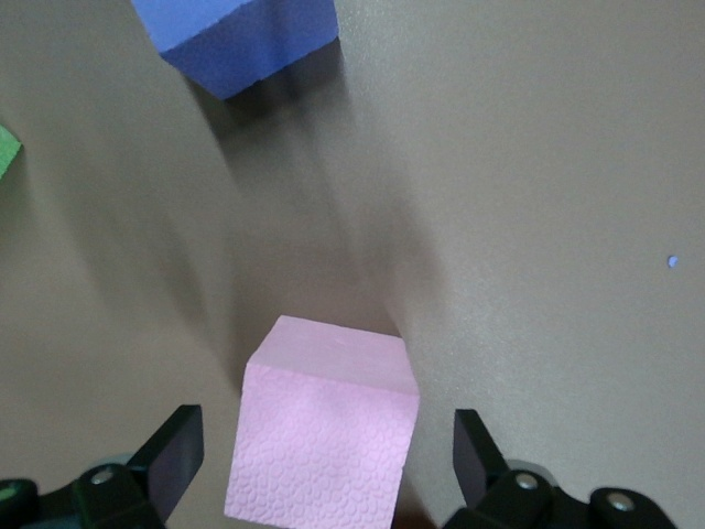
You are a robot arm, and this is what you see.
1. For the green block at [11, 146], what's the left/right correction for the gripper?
14.4 centimetres left
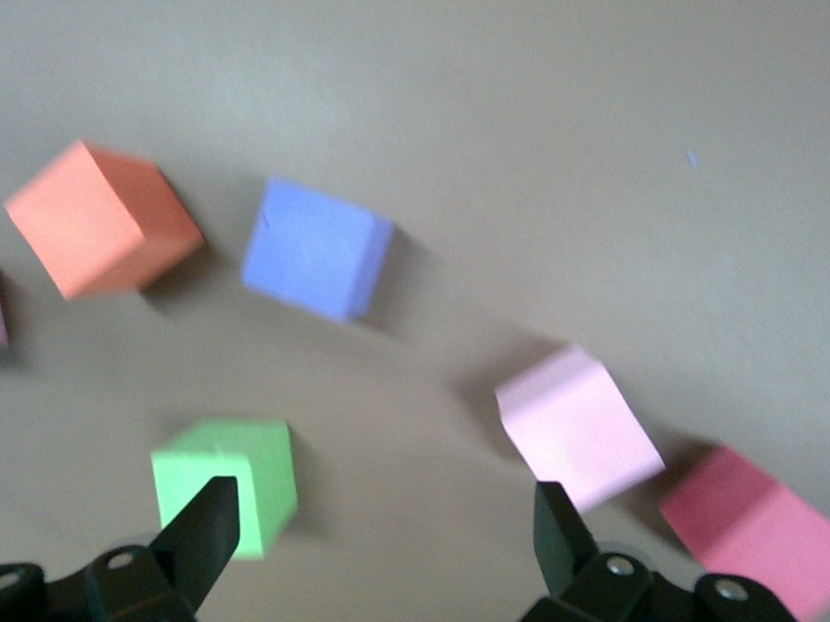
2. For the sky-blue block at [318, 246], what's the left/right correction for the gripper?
4.2 centimetres left
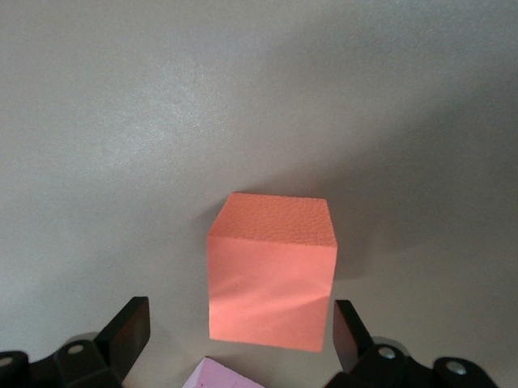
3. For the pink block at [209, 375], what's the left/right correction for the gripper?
3.0 centimetres left
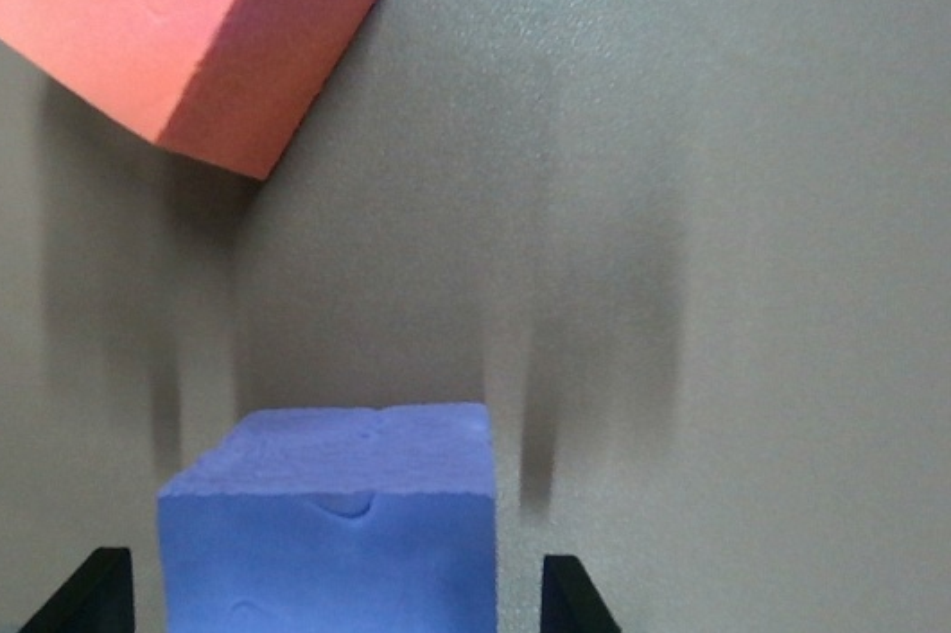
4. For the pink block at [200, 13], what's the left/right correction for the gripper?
1.8 centimetres left
